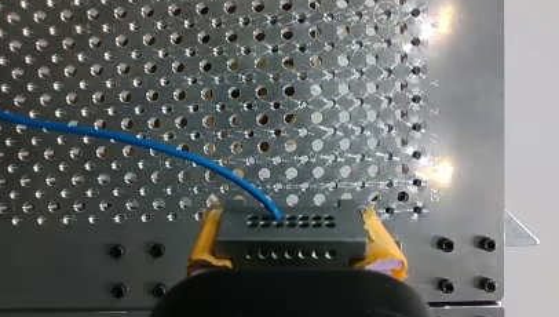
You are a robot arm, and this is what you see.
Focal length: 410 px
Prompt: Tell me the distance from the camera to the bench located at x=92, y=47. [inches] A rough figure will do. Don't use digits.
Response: Twelve inches.

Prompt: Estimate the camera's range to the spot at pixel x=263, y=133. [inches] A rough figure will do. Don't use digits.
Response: Twelve inches.

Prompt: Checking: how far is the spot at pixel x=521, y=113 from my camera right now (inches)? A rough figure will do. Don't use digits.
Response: Twelve inches.

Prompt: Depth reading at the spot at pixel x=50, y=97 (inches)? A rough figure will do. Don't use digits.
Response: Twelve inches.

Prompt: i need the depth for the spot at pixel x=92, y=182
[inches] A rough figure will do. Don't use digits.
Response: Twelve inches.

